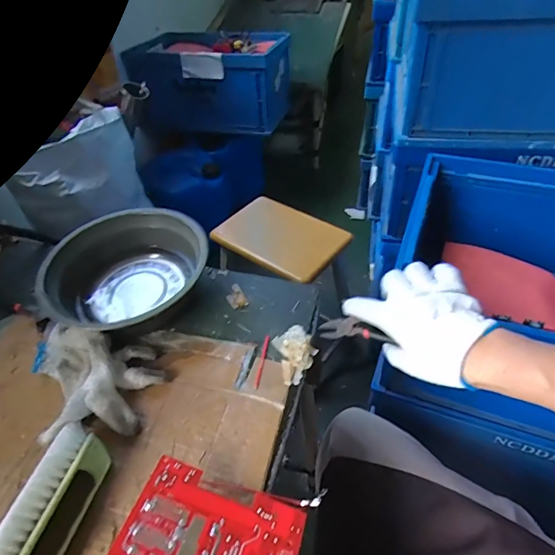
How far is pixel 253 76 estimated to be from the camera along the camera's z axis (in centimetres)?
134.2

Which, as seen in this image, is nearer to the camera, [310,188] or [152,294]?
[152,294]

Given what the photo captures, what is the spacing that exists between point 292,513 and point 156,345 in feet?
0.742

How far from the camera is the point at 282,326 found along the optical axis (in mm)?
476

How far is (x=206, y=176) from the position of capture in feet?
4.743

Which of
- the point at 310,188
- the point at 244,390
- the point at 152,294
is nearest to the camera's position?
the point at 244,390

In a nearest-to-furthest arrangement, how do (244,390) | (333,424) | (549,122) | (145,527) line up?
(145,527) < (244,390) < (333,424) < (549,122)

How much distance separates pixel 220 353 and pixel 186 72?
4.003ft

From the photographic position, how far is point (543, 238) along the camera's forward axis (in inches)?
29.61

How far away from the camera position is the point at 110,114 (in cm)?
96.5

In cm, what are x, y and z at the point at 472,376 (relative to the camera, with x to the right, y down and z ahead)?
(16.2, 8.2, 34.0)

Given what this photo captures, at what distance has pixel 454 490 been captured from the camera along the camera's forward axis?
1.675ft

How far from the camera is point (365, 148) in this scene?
1.559 m

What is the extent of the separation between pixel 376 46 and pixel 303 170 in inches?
30.84

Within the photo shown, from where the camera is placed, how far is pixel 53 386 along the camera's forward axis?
43.8 cm

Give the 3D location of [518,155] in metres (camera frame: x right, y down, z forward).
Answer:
(0.424, -0.215, 0.722)

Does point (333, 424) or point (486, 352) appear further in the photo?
point (333, 424)

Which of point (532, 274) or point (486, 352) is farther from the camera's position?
point (532, 274)

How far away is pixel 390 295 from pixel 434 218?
1.339 feet

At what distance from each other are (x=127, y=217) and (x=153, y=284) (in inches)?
3.69

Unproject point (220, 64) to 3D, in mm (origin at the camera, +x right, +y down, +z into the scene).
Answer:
(-182, -684, 1319)

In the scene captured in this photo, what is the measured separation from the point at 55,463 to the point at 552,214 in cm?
80.4

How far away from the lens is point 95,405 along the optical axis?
1.270ft
